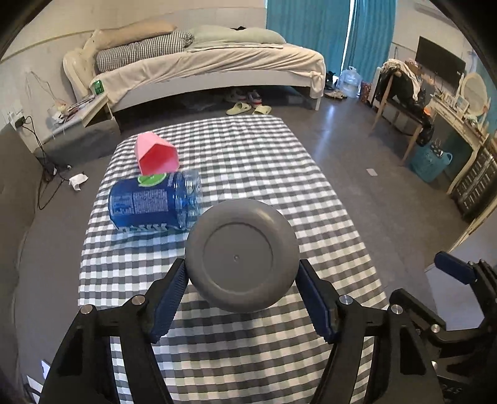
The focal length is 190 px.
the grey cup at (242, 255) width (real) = 2.5 in
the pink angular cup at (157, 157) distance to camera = 9.9 in
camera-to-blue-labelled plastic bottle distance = 7.3 in
